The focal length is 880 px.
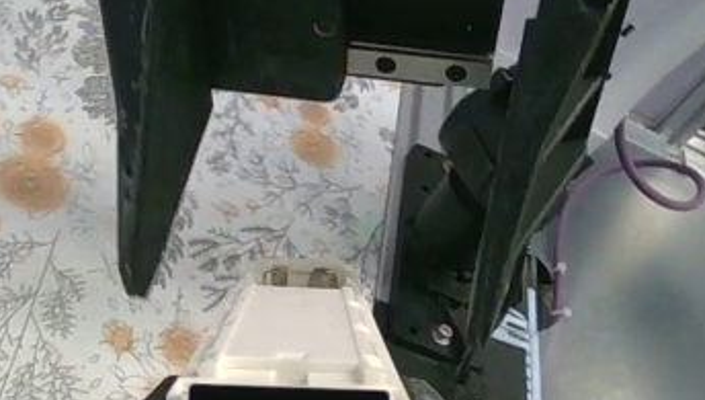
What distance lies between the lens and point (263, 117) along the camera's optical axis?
67.4 centimetres

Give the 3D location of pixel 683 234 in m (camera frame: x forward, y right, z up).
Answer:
(0.821, 0.302, -0.034)

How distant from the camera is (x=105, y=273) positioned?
1.694 ft

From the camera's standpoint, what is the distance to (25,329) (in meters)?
0.470

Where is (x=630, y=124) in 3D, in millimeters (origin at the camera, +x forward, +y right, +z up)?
(899, 274, 73)

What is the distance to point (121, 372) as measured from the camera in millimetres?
479

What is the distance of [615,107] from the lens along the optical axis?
528 mm

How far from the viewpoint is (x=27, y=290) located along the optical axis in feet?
1.598

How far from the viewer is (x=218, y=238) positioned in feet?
1.882

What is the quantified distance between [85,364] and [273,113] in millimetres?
274

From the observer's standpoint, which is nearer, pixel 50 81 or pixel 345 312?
pixel 345 312

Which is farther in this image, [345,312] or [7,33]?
[7,33]

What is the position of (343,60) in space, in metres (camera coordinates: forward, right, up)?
(0.250, -0.003, 0.038)

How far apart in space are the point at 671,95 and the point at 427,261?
0.386m

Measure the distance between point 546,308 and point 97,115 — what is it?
0.354 m

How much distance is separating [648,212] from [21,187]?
21.76 inches

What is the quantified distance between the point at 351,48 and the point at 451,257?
38.0 cm

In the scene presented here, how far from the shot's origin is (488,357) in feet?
1.986

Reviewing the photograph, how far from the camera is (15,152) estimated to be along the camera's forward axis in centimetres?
54.9
